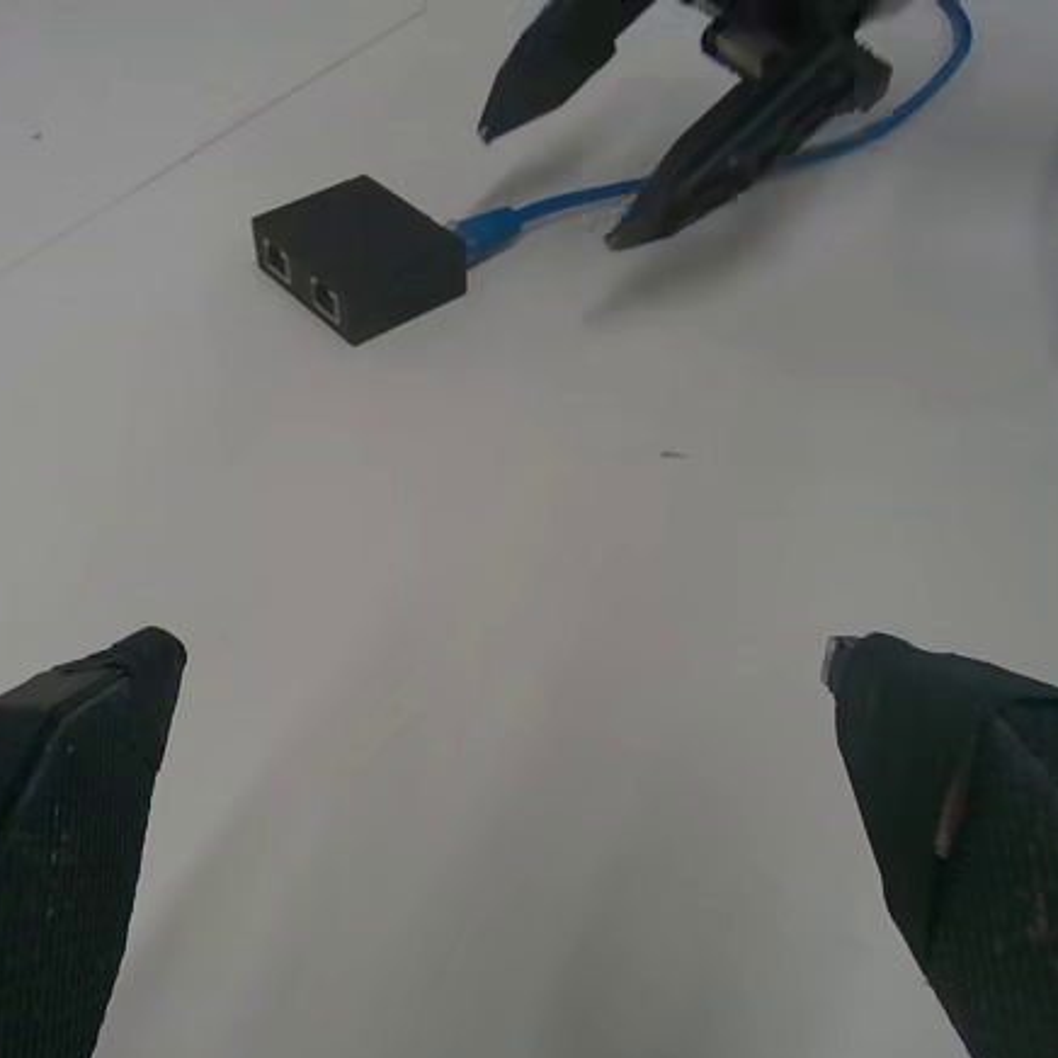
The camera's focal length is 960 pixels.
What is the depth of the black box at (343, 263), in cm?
30.0
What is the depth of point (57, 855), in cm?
7.1
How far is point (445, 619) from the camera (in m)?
0.214
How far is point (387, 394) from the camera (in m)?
0.264
